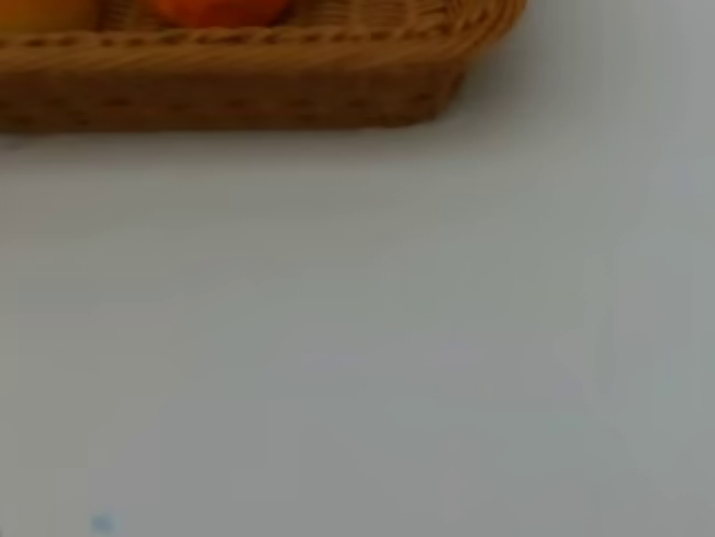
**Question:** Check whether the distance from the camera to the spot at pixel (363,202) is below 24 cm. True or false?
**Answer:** false

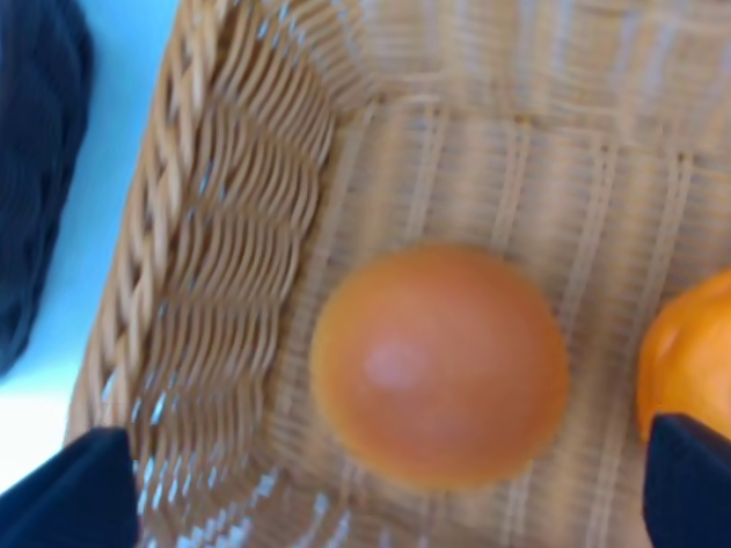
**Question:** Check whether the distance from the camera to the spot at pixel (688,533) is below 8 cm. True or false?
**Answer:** false

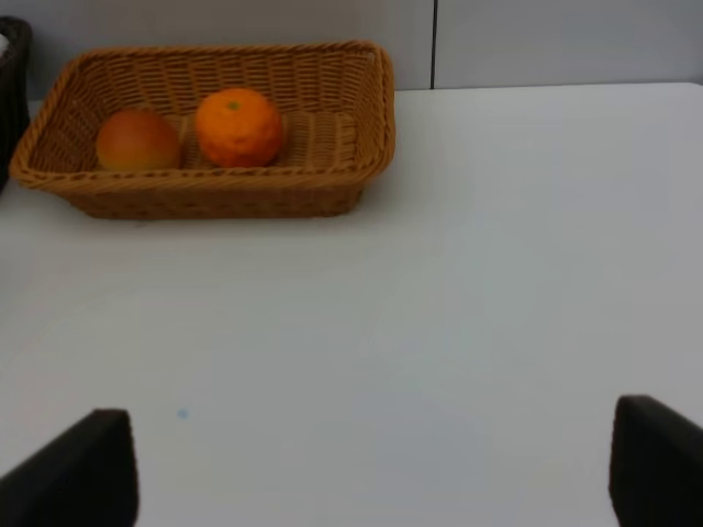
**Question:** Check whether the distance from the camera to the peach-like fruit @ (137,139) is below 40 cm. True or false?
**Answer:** false

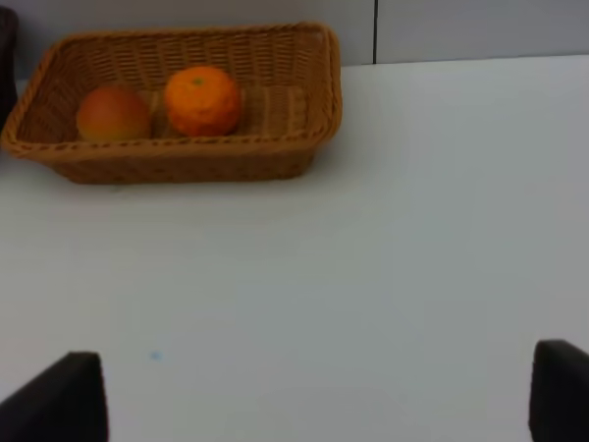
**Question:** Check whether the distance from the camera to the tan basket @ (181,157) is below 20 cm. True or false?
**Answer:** false

